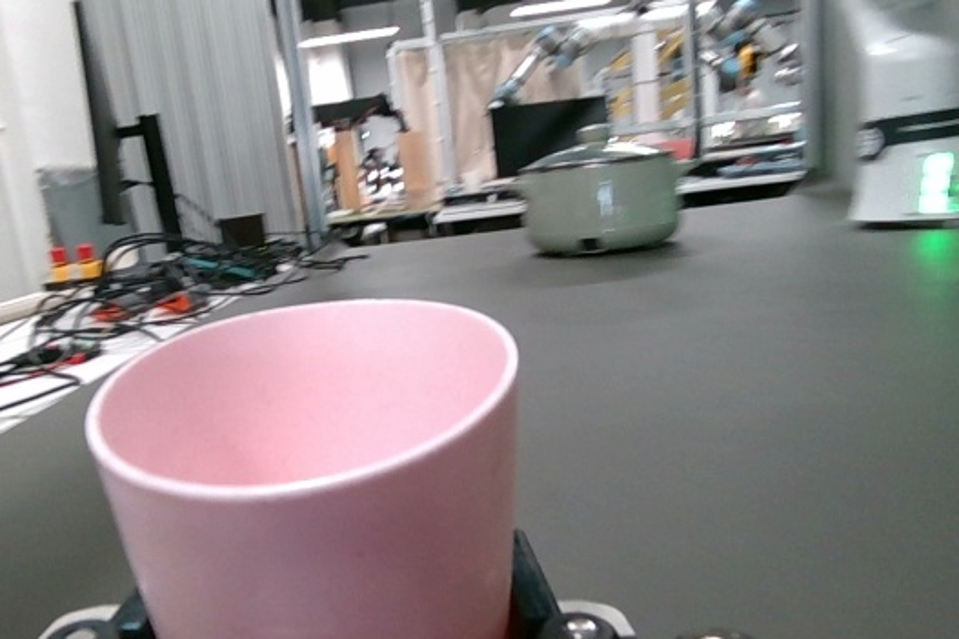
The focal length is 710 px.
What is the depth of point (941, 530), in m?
0.256
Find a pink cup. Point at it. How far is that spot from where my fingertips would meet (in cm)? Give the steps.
Where the fingertips would meet: at (354, 594), depth ≈ 16.4 cm
Pink cup: at (306, 461), depth ≈ 14.6 cm
Forward = object depth − fingertip depth = 14.6 − 16.4 = -1.8 cm
Right of the fingertips ≈ -0.9 cm
Down from the fingertips ≈ -3.5 cm
Total distance = √(forward² + right² + down²) = √((-1.8)² + (-0.9)² + (-3.5)²) = 4.0 cm
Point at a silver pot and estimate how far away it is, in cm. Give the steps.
Location: (601, 193)
Edges: (519, 189), (676, 189)
Size in the image = 676 − 519 = 157 px
Physical size ≈ 23.3 cm
Depth = focal length × physical size ÷ size in the image = 710 × 23.3 ÷ 157 = 105.4 cm
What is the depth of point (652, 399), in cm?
43.1
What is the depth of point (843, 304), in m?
0.594
